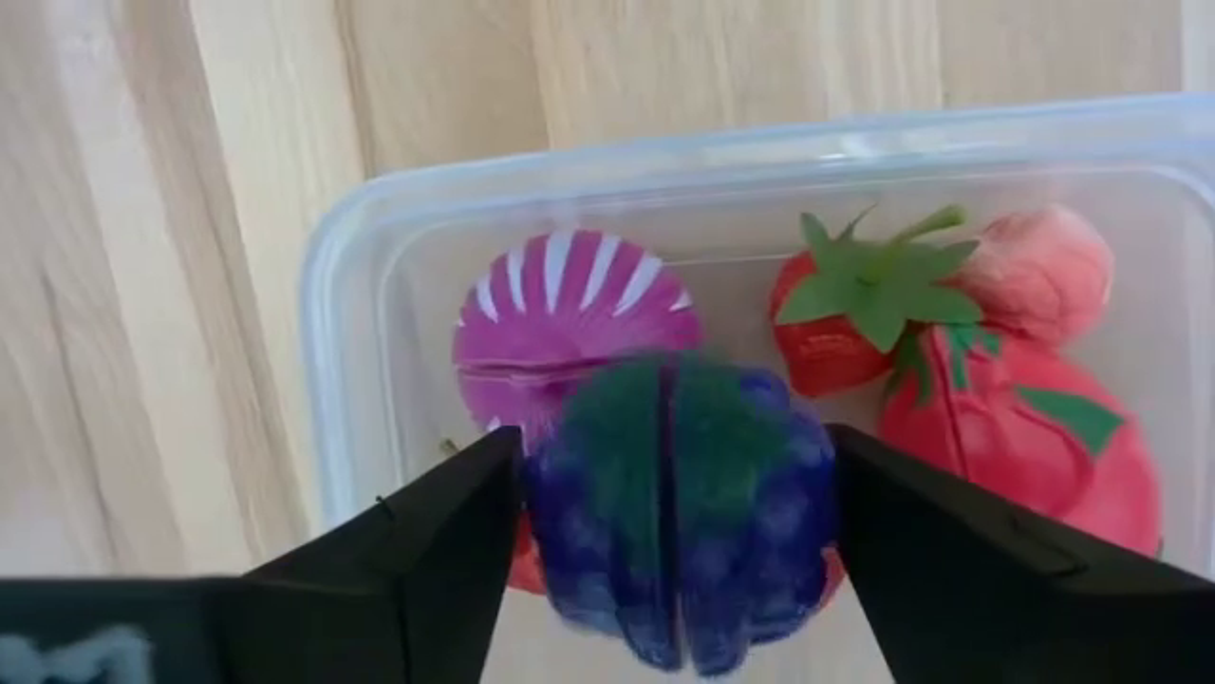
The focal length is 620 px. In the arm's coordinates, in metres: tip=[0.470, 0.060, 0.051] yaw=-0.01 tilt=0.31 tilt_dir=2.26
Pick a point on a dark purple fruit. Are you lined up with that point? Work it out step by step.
Dark purple fruit: at (678, 512)
Where the gripper would land: (668, 450)
Error right in the picture ≈ 0.005 m
Error up in the picture ≈ -0.001 m
Picture right, in the arm's axes = (cos(yaw), sin(yaw)) = (cos(-0.01), sin(-0.01)) = (1.000, -0.010)
Picture up, in the arm's axes = (-sin(yaw), cos(yaw)) = (0.010, 1.000)
Move = error right * picture right + error up * picture up = 0.005 * (1.000, -0.010) + (-0.001) * (0.010, 1.000) = (0.005, -0.001) m
Target = tip + move = (0.470, 0.060) + (0.005, -0.001) = (0.475, 0.059) m
Length of the move = sqrt(0.005^2 + (-0.001)^2) = 0.005 m
Lined up (within 0.02 m)? 0.005 < 0.02, so yes
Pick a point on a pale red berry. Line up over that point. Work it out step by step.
Pale red berry: at (1035, 266)
Where the gripper would land: (668, 450)
Error right in the picture ≈ 0.067 m
Error up in the picture ≈ 0.034 m
Picture right, in the arm's axes = (cos(yaw), sin(yaw)) = (cos(-0.01), sin(-0.01)) = (1.000, -0.010)
Picture up, in the arm's axes = (-sin(yaw), cos(yaw)) = (0.010, 1.000)
Move = error right * picture right + error up * picture up = 0.067 * (1.000, -0.010) + 0.034 * (0.010, 1.000) = (0.067, 0.033) m
Target = tip + move = (0.470, 0.060) + (0.067, 0.033) = (0.537, 0.093) m
Length of the move = sqrt(0.067^2 + 0.033^2) = 0.075 m
Lined up before moving (within 0.02 m)? 0.075 >= 0.02, so no
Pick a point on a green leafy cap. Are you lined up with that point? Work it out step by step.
Green leafy cap: at (849, 312)
Where the gripper would land: (668, 450)
Error right in the picture ≈ 0.033 m
Error up in the picture ≈ 0.024 m
Picture right, in the arm's axes = (cos(yaw), sin(yaw)) = (cos(-0.01), sin(-0.01)) = (1.000, -0.010)
Picture up, in the arm's axes = (-sin(yaw), cos(yaw)) = (0.010, 1.000)
Move = error right * picture right + error up * picture up = 0.033 * (1.000, -0.010) + 0.024 * (0.010, 1.000) = (0.033, 0.024) m
Target = tip + move = (0.470, 0.060) + (0.033, 0.024) = (0.503, 0.084) m
Length of the move = sqrt(0.033^2 + 0.024^2) = 0.041 m
Lined up (within 0.02 m)? 0.041 >= 0.02, so no
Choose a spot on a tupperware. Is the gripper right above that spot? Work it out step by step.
Tupperware: at (361, 285)
Where the gripper would land: (668, 450)
Error right in the picture ≈ -0.090 m
Error up in the picture ≈ 0.027 m
Picture right, in the arm's axes = (cos(yaw), sin(yaw)) = (cos(-0.01), sin(-0.01)) = (1.000, -0.010)
Picture up, in the arm's axes = (-sin(yaw), cos(yaw)) = (0.010, 1.000)
Move = error right * picture right + error up * picture up = -0.090 * (1.000, -0.010) + 0.027 * (0.010, 1.000) = (-0.090, 0.028) m
Target = tip + move = (0.470, 0.060) + (-0.090, 0.028) = (0.380, 0.088) m
Length of the move = sqrt((-0.090)^2 + 0.028^2) = 0.094 m
Lined up (within 0.02 m)? 0.094 >= 0.02, so no
